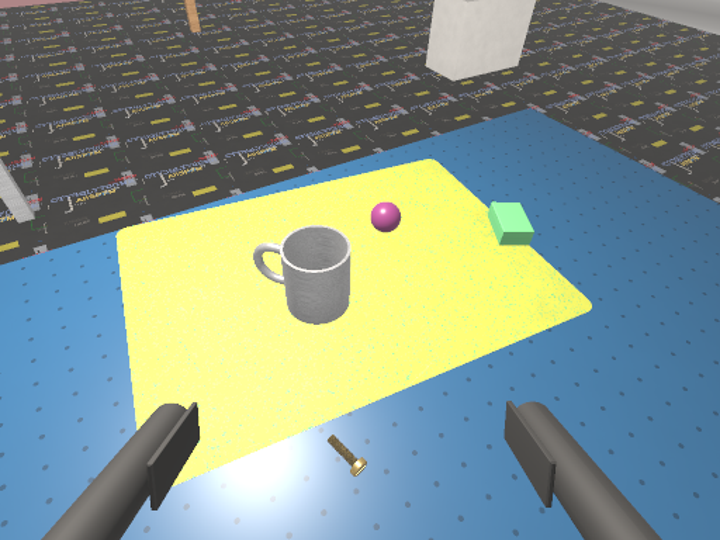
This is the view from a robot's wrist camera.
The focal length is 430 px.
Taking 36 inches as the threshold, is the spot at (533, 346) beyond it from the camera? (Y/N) N
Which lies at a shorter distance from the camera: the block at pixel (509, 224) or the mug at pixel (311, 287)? the mug
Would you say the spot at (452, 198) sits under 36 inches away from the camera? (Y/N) Y
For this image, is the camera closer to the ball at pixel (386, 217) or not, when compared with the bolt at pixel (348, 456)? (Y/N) N
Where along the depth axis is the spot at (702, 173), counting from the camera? around 198.6 centimetres
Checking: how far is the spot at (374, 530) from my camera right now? around 31.9 centimetres
